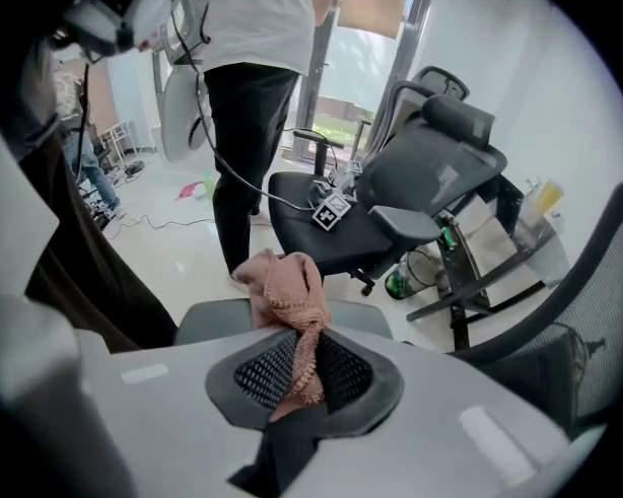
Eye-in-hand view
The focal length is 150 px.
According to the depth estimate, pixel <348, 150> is 1590 millimetres from the camera.
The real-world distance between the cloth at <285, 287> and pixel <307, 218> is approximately 383 millimetres.
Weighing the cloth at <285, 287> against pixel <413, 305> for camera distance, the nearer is the cloth at <285, 287>.
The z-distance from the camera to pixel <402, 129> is 582 millimetres.
